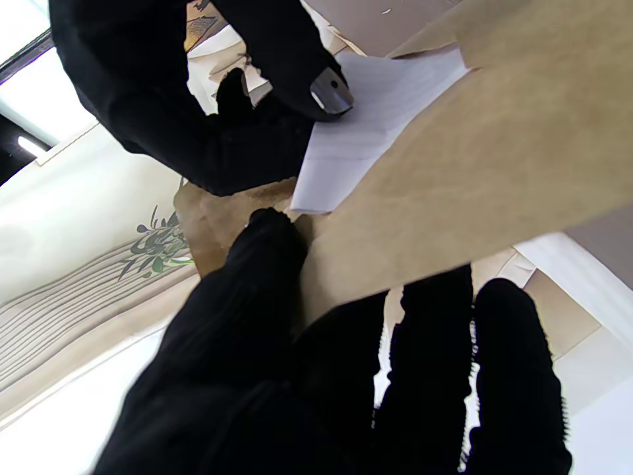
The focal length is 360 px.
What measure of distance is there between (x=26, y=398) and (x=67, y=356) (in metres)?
0.089

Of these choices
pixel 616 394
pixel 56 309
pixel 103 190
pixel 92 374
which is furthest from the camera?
pixel 103 190

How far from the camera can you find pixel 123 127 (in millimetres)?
116

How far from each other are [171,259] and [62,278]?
27.0 cm

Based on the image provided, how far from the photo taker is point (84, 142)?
108.4 cm

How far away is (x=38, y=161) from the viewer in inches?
44.00

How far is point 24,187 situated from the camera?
1074 mm

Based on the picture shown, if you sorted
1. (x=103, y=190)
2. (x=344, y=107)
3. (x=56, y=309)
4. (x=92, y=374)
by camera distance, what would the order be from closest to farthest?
(x=344, y=107)
(x=92, y=374)
(x=56, y=309)
(x=103, y=190)

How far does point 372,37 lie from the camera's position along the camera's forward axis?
27.60 inches

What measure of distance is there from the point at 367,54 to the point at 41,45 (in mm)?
3168

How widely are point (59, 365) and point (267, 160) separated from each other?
0.689 metres

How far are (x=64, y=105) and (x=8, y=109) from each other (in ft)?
1.423

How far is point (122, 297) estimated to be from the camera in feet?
2.187

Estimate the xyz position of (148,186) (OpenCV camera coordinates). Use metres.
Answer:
(-0.410, -0.125, 0.892)

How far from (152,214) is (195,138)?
79.2 centimetres

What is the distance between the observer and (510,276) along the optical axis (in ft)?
1.497

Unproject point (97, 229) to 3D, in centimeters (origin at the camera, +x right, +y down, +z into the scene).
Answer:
(-52.4, -1.8, 87.1)

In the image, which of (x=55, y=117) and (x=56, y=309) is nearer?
(x=56, y=309)

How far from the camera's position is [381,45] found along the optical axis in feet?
2.208

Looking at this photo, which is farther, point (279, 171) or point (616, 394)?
point (616, 394)

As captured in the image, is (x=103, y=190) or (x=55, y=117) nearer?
(x=103, y=190)

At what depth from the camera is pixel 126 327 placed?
614mm

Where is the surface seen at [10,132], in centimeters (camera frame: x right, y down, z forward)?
(-270.3, -92.7, 321.6)
